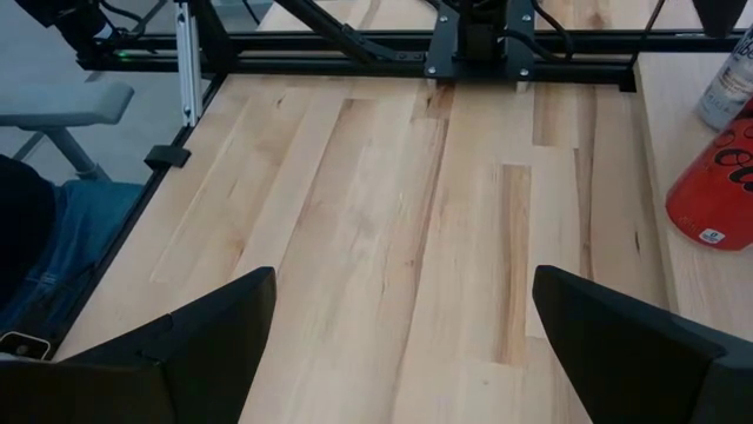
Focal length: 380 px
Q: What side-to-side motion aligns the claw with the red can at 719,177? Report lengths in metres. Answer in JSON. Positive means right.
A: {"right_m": 0.216}
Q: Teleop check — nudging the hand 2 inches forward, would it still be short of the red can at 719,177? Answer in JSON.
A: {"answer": true}
